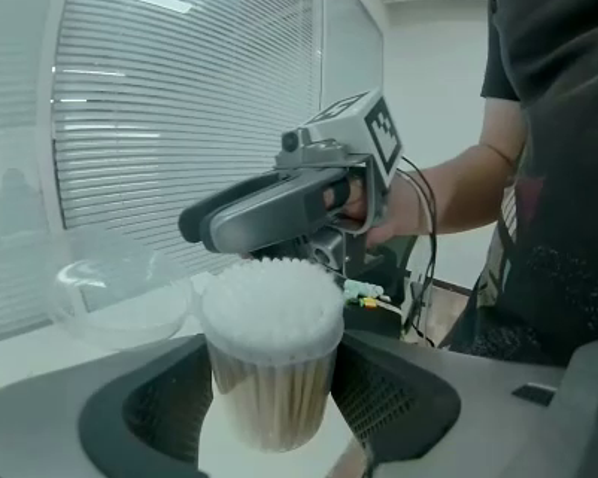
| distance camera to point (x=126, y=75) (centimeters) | 36.5 |
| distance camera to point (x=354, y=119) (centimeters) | 15.5 |
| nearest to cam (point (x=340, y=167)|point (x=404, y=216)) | point (x=340, y=167) |
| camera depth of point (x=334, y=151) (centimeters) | 16.9 |
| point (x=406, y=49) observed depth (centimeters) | 156.0 |
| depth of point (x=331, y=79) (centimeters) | 104.7 |
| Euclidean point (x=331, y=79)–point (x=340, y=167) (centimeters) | 120.0 |
